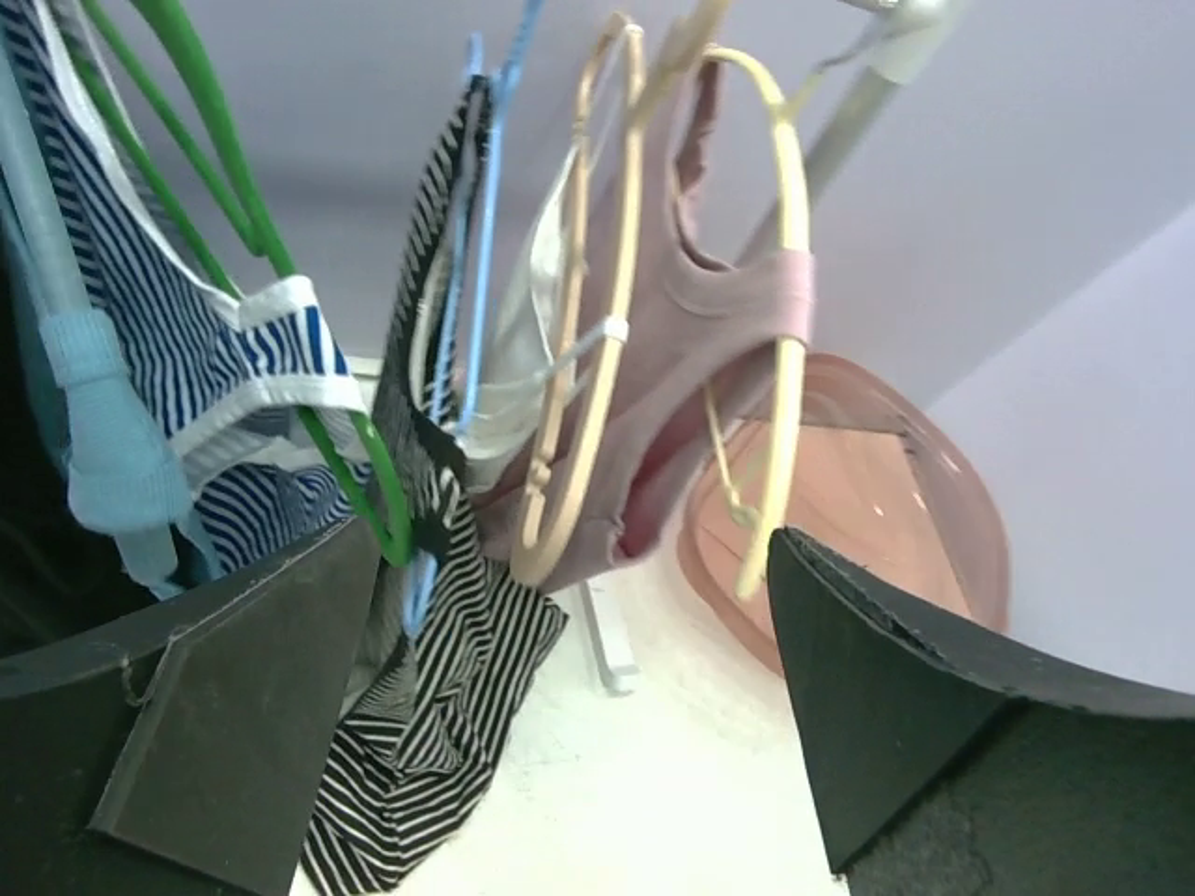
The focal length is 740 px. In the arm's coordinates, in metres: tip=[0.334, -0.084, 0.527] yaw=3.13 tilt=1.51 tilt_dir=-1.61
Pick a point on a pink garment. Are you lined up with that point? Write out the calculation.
Pink garment: pixel (712, 318)
Where the gripper would land if lowered straight down: (319, 847)
Offset right in the image: about 0.112 m
Offset up in the image: about 0.208 m
Image right, in the arm's axes = (cos(yaw), sin(yaw)) = (cos(3.13), sin(3.13)) = (-1.000, 0.012)
Image up, in the arm's axes = (-sin(yaw), cos(yaw)) = (-0.012, -1.000)
Move = offset right * image right + offset up * image up = 0.112 * (-1.000, 0.012) + 0.208 * (-0.012, -1.000) = (-0.114, -0.207) m
Target = tip + move = (0.334, -0.084) + (-0.114, -0.207) = (0.220, -0.291) m
Length of the move = sqrt((-0.114)^2 + (-0.207)^2) = 0.236 m
Lined up (within 0.02 m)? 0.236 >= 0.02, so no
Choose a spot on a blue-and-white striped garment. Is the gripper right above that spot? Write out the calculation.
Blue-and-white striped garment: pixel (217, 364)
Where the gripper would land if lowered straight down: (319, 847)
Offset right in the image: about -0.112 m
Offset up in the image: about 0.152 m
Image right, in the arm's axes = (cos(yaw), sin(yaw)) = (cos(3.13), sin(3.13)) = (-1.000, 0.012)
Image up, in the arm's axes = (-sin(yaw), cos(yaw)) = (-0.012, -1.000)
Move = offset right * image right + offset up * image up = -0.112 * (-1.000, 0.012) + 0.152 * (-0.012, -1.000) = (0.110, -0.153) m
Target = tip + move = (0.334, -0.084) + (0.110, -0.153) = (0.444, -0.237) m
Length of the move = sqrt(0.110^2 + (-0.153)^2) = 0.188 m
Lined up (within 0.02 m)? 0.188 >= 0.02, so no
